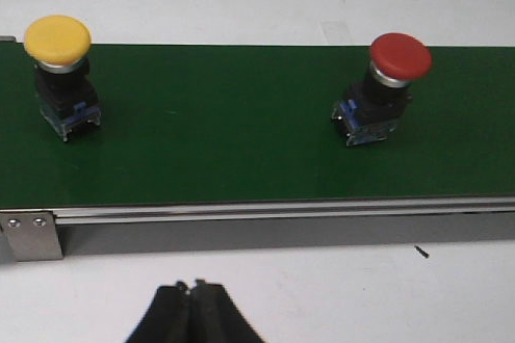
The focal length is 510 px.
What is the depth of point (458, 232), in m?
0.42
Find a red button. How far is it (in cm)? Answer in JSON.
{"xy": [400, 55], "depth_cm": 32.1}
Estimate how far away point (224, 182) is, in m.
0.34
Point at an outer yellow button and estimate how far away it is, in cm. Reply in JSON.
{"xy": [57, 40], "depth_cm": 29.4}
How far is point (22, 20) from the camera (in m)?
0.51
